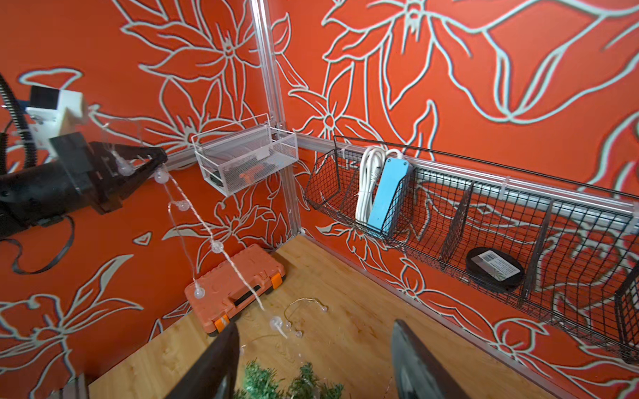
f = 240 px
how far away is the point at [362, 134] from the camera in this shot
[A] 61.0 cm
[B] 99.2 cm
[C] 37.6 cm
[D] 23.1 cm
A
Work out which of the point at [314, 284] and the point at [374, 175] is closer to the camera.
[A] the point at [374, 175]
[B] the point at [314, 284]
A
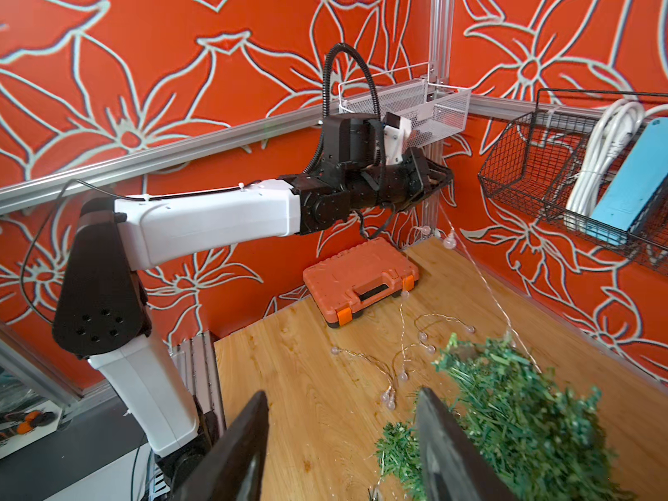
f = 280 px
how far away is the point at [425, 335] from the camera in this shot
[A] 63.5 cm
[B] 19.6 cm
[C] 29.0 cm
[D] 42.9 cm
A
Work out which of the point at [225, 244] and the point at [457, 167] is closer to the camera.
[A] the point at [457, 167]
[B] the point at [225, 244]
B
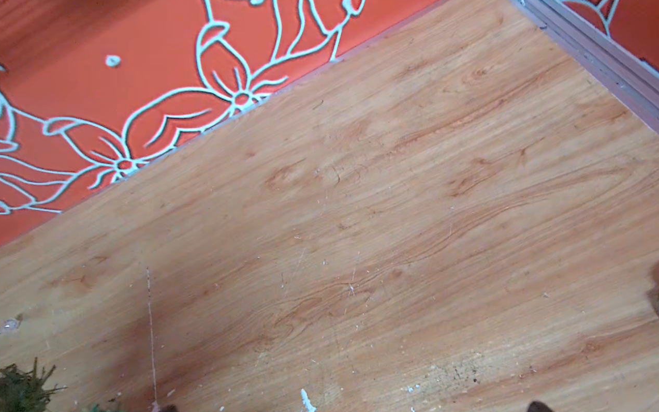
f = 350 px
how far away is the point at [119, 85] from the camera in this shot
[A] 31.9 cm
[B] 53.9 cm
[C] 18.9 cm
B
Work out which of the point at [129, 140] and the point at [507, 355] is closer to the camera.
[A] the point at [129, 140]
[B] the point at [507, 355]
B
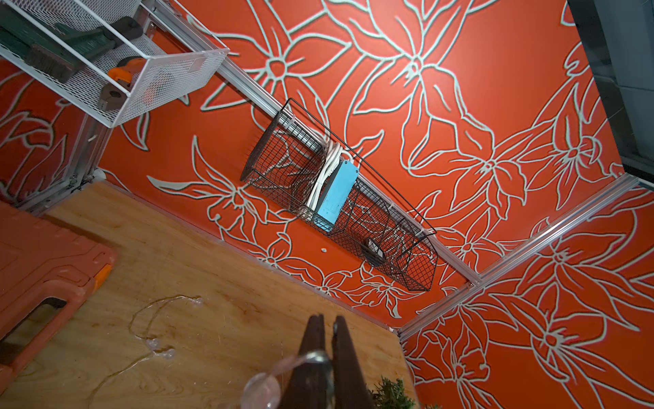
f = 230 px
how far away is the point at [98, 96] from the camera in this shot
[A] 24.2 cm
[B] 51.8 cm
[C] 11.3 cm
A
